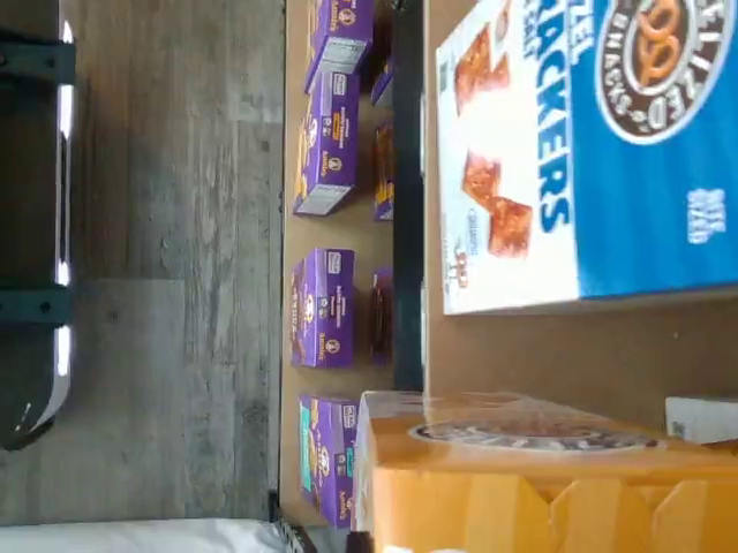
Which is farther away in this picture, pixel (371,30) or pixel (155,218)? pixel (155,218)
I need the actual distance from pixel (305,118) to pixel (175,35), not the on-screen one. 27.8 cm
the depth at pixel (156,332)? 100.8 cm
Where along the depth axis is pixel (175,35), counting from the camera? 105.8 cm
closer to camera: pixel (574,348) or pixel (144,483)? pixel (574,348)
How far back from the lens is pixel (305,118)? 94.7 cm
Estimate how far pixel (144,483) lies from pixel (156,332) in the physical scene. 21.2 cm
